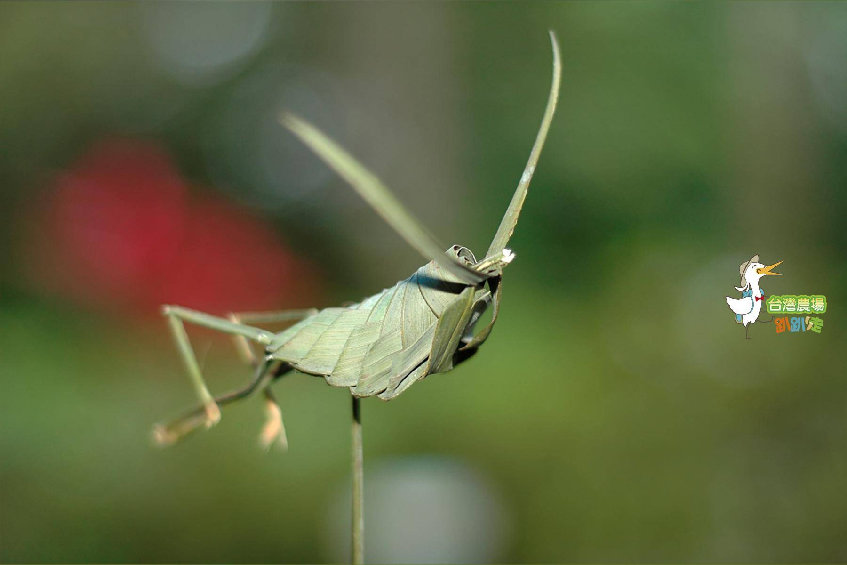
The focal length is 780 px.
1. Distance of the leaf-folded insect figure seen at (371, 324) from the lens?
about 9.9 inches
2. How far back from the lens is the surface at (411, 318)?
about 9.6 inches
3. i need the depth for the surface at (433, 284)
about 9.6 inches
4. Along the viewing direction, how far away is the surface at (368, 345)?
about 9.7 inches
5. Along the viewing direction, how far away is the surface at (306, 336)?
about 10.0 inches
